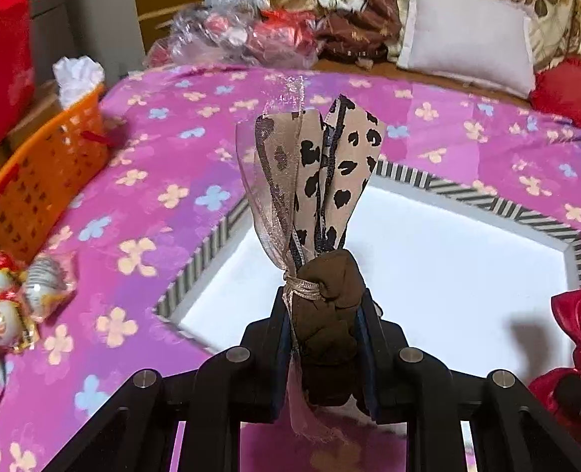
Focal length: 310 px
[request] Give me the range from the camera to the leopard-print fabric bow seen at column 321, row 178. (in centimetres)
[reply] 10.7
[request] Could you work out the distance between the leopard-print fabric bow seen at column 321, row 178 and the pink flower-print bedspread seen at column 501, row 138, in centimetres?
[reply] 40.6
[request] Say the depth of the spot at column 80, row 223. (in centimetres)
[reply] 32.4
